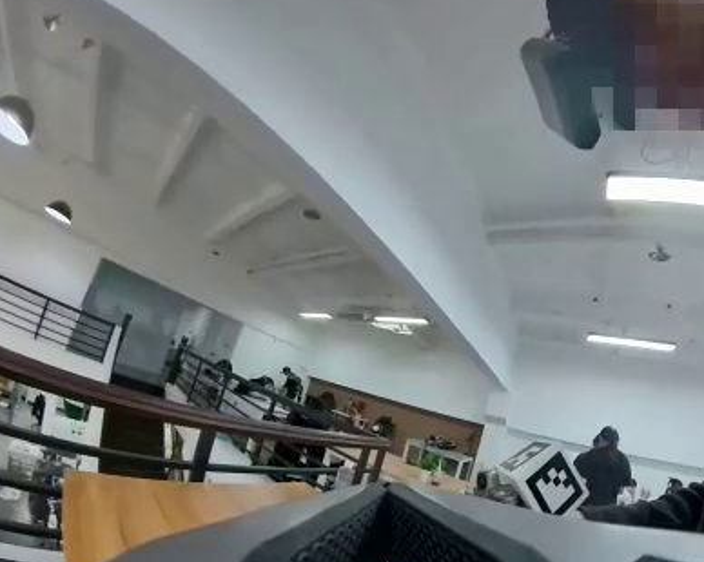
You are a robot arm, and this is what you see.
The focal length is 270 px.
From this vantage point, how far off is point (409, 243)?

1.75 m

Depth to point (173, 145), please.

3.36 m

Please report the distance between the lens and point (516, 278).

3.15 m

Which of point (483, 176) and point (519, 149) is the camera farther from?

point (483, 176)

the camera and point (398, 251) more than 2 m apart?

no

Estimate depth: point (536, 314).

3.49 m

